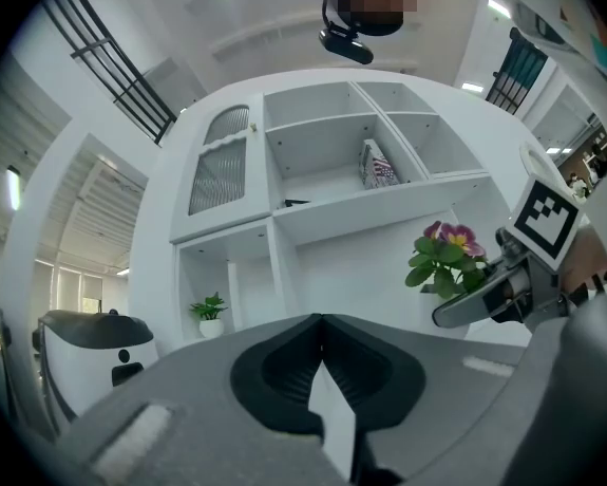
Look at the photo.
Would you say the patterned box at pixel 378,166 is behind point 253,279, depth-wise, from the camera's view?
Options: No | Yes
No
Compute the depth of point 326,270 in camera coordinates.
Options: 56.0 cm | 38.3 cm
56.0 cm
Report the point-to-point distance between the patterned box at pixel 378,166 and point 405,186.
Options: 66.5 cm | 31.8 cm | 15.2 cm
15.2 cm
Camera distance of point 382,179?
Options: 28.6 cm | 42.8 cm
42.8 cm
